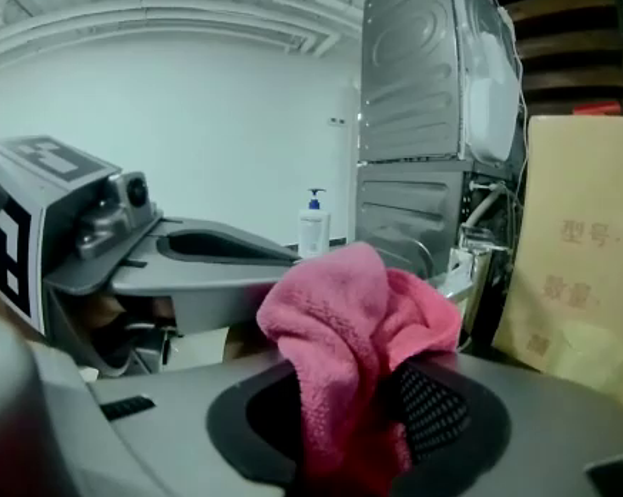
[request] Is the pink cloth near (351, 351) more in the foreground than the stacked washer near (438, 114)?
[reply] Yes.
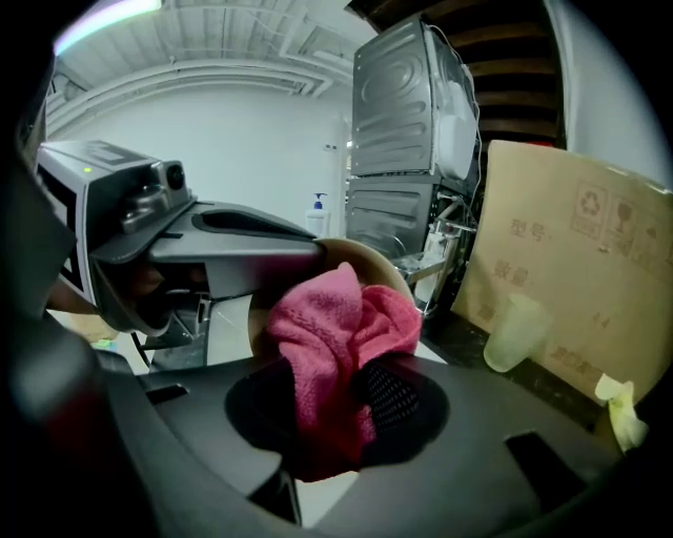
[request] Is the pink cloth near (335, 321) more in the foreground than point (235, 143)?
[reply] Yes.
